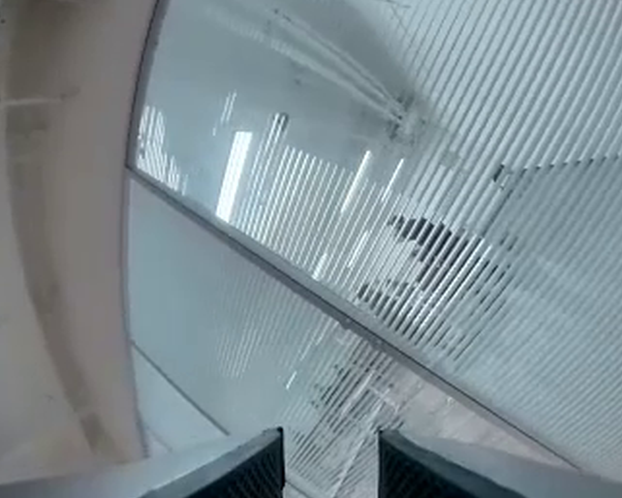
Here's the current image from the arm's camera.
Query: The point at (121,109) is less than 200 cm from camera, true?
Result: Yes.
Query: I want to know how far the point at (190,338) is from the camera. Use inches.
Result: Approx. 45.2 in.
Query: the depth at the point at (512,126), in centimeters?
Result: Approx. 47.7 cm.
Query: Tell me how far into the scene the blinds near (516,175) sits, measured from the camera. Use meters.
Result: Approx. 0.498 m.
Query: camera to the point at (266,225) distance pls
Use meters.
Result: Approx. 0.812 m.
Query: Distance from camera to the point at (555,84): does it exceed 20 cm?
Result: Yes.
